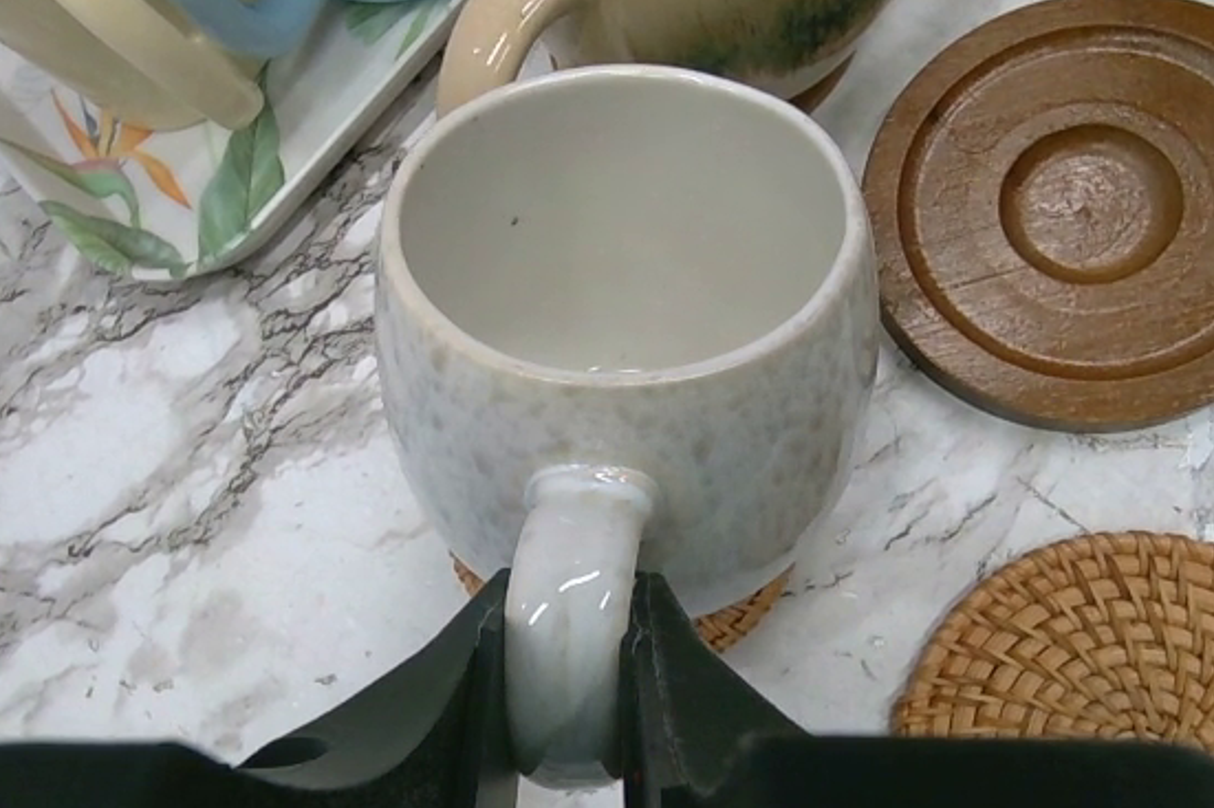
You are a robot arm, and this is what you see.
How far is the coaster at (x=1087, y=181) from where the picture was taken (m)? 0.210 m
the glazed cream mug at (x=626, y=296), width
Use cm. 8.3 cm
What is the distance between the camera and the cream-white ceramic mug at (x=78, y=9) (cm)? 19.8 cm
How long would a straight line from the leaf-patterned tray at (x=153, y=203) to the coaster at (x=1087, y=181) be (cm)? 27.4 cm
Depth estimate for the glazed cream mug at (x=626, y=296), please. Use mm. 189 mm
